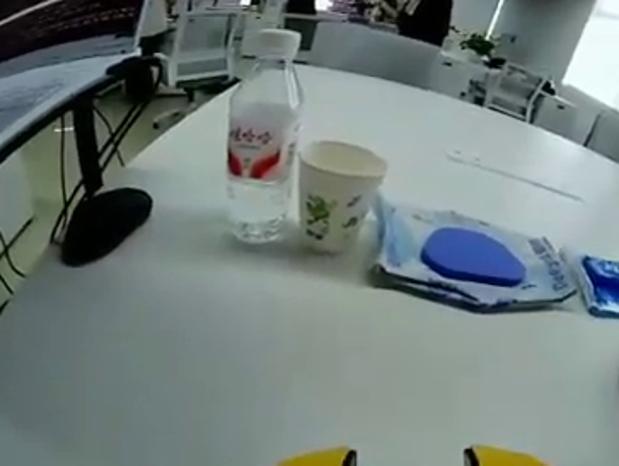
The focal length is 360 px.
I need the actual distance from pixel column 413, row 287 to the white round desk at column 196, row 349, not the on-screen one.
My estimate is 0.180 m.
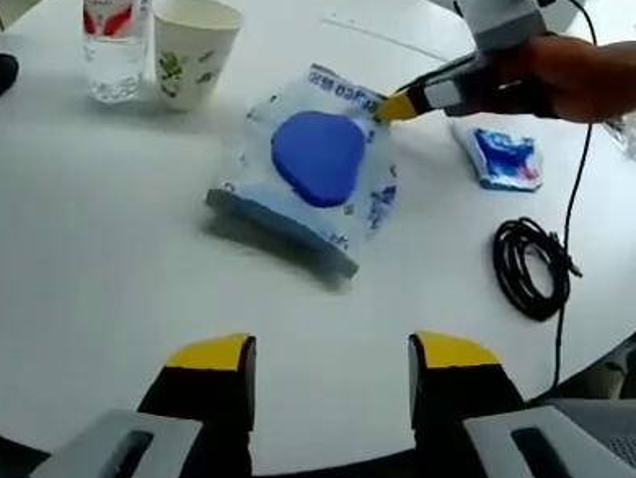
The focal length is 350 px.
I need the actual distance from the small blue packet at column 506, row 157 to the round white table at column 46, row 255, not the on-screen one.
My estimate is 0.465 m.
